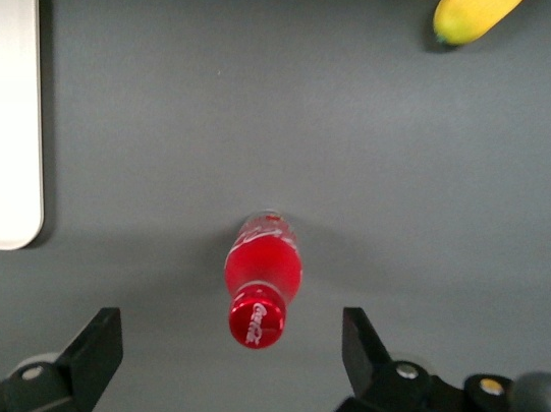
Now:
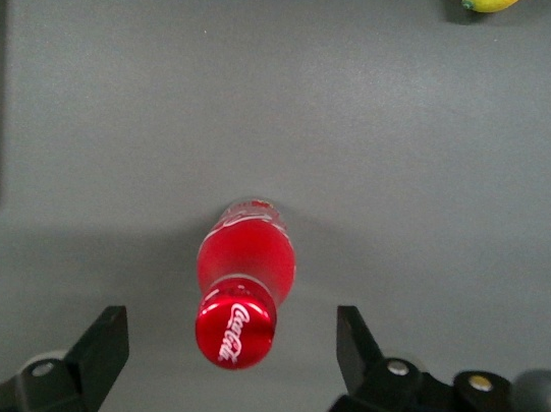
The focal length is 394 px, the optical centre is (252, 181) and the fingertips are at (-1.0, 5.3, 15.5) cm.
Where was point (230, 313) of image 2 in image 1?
[252, 309]
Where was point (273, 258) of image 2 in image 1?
[283, 267]
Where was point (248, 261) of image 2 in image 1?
[264, 271]
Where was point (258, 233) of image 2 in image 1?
[271, 247]
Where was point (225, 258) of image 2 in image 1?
[247, 269]
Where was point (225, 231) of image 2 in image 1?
[246, 246]
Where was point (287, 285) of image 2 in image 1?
[295, 287]
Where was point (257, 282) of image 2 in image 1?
[271, 287]
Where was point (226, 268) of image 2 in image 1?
[248, 276]
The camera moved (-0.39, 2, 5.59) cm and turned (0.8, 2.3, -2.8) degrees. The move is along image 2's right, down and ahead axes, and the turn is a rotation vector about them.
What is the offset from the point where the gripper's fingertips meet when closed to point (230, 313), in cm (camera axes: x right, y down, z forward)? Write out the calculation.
In image 1: (252, 309)
Lens distortion: small
With the camera's turn undone = (252, 309) rotated by (-0.8, -2.3, 2.8) degrees = (230, 315)
Shift in y = 315 − 313 = 2 px, too small to triangulate
Depth ≈ 13.0 cm
Right of the camera = (x − centre x) × depth / focal length = (230 − 252) × 13.0 / 394 = -0.7 cm
Down from the camera = (y − centre y) × depth / focal length = (313 − 181) × 13.0 / 394 = 4.4 cm
From the fingertips = (right, down, depth) − fingertips = (-0.7, 4.4, 13.0) − (-1.0, 5.3, 15.5) = (0.3, -0.9, -2.5) cm
Would closing now pinch that exact spot? maybe
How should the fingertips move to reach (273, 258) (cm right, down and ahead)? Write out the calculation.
In image 1: (283, 267)
Lens distortion: small
With the camera's turn undone = (283, 267) rotated by (-0.8, -2.3, 2.8) degrees = (263, 274)
Shift in y = 274 − 258 = 16 px
Pixels from centre = 274 − 181 = 93 px
Depth = (focal length × move down − pixels from centre × move ahead) / shift = (394 × 2 − 93 × 5.59) / 16 = (788 − 519.87) / 16 = 268.13 / 16 = 16.8 cm
Right of the camera = (x − centre x) × depth / focal length = (273 − 252) × 16.8 / 394 = 0.9 cm
Down from the camera = (y − centre y) × depth / focal length = (258 − 181) × 16.8 / 394 = 3.3 cm
From the fingertips = (right, down, depth) − fingertips = (0.9, 3.3, 16.8) − (-1.0, 5.3, 15.5) = (1.9, -2.0, 1.3) cm
Would closing now pinch that exact spot? no
